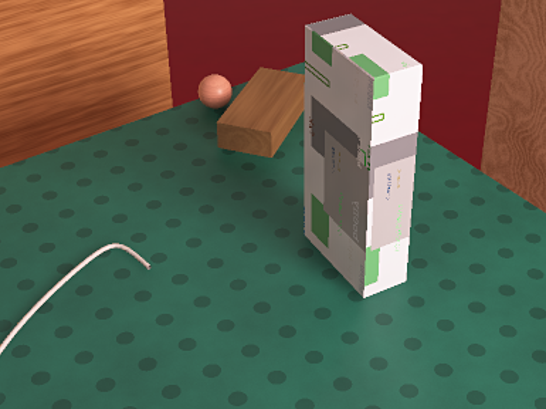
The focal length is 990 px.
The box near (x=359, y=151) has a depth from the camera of 0.633 m.
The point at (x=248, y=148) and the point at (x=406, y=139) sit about 0.235 m from each other.
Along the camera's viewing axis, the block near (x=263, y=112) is 0.847 m out.
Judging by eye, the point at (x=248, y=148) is 0.840 m from the camera.
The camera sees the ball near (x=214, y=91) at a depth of 0.882 m.
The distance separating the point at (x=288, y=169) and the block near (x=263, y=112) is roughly 0.059 m.
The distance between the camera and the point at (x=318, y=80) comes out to 0.654 m.
